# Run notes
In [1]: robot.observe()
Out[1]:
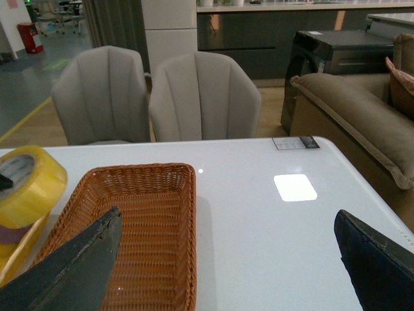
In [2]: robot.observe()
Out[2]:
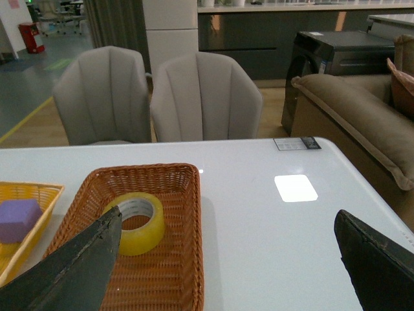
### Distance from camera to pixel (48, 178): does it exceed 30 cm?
yes

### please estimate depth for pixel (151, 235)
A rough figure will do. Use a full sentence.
In camera coordinates, pixel (151, 235) has a depth of 47 cm.

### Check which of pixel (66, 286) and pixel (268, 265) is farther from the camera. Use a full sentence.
Of pixel (66, 286) and pixel (268, 265), the one sitting further away is pixel (268, 265).

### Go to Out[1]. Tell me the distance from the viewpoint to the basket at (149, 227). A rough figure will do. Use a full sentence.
The estimated depth of the basket at (149, 227) from the camera is 51 cm.

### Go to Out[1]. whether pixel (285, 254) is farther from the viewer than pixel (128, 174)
no

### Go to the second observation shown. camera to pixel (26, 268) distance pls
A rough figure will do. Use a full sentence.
As far as I can tell, pixel (26, 268) is 45 cm from the camera.

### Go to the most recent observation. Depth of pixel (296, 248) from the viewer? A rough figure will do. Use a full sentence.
The distance between the lens and pixel (296, 248) is 51 cm.

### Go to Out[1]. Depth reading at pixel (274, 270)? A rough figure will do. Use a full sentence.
The camera sees pixel (274, 270) at a depth of 46 cm.

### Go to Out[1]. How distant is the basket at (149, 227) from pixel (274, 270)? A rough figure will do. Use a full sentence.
Measured point to point, pixel (274, 270) and the basket at (149, 227) are 25 cm apart.

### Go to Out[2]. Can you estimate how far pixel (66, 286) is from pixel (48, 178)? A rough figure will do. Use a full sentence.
The direct distance between pixel (48, 178) and pixel (66, 286) works out to 75 cm.

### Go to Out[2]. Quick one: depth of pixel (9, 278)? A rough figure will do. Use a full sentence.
The range from the camera to pixel (9, 278) is 41 cm.

